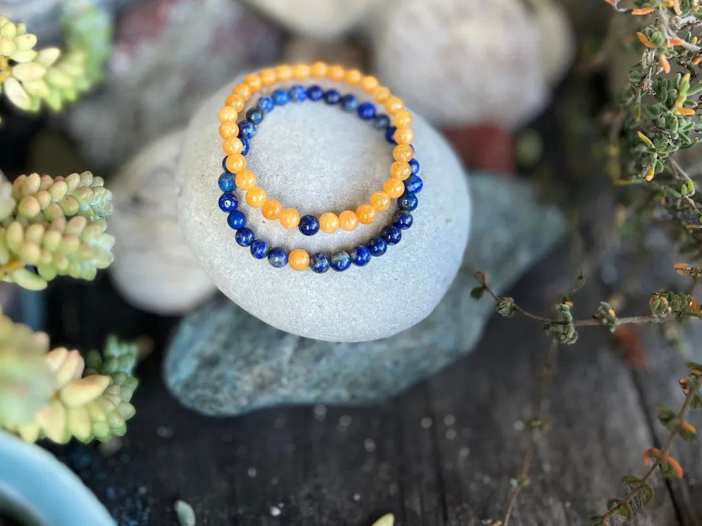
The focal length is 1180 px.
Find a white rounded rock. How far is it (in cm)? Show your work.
Position in the image: (320, 185)
Edge pixels: (179, 171), (456, 267)
Size in pixels = sqrt((456 - 179)**2 + (267 - 171)**2) = 293 px
Actual size ~ 10.3 cm
Distance from the camera = focal length * actual size / size in pixels = 1180 * 10.3 / 293 = 41.5 cm
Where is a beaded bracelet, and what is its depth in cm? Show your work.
Position in the image: (318, 257)
Edge pixels: (227, 222), (408, 227)
Size in pixels = sqrt((408 - 227)**2 + (227 - 222)**2) = 181 px
Actual size ~ 6.2 cm
Distance from the camera = focal length * actual size / size in pixels = 1180 * 6.2 / 181 = 40.4 cm
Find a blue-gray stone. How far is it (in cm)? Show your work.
Position in the image: (377, 367)
Edge pixels: (179, 402), (564, 233)
Size in pixels = sqrt((564 - 179)**2 + (402 - 233)**2) = 420 px
Actual size ~ 16.2 cm
Distance from the camera = focal length * actual size / size in pixels = 1180 * 16.2 / 420 = 45.5 cm
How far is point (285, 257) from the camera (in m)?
0.405
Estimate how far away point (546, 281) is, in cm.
52.0
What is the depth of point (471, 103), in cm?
53.8
